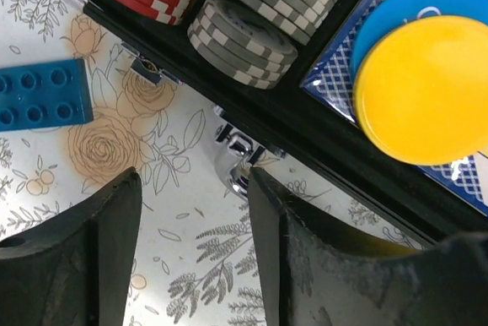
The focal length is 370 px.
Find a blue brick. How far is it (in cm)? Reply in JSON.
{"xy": [27, 94], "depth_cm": 17.8}
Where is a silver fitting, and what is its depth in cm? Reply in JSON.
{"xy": [233, 149], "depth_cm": 14.5}
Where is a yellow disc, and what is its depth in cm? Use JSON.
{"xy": [437, 90], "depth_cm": 11.9}
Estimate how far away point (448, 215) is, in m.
0.14
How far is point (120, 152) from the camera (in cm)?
18.7
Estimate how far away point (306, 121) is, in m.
0.14
